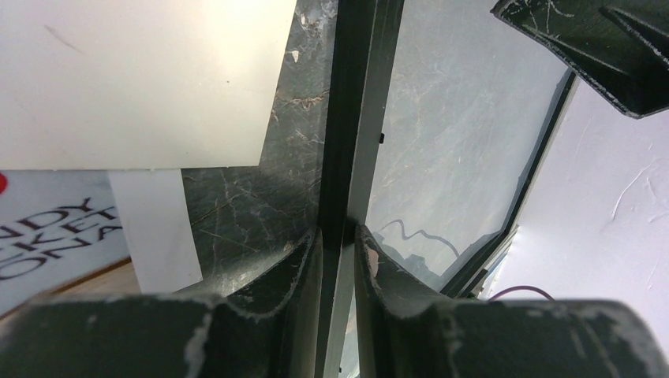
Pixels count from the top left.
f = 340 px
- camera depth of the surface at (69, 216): 73 millimetres
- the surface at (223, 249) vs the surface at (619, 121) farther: The surface at (619, 121)
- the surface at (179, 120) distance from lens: 83 millimetres
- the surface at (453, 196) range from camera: 281 millimetres
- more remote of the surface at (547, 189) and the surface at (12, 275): The surface at (547, 189)
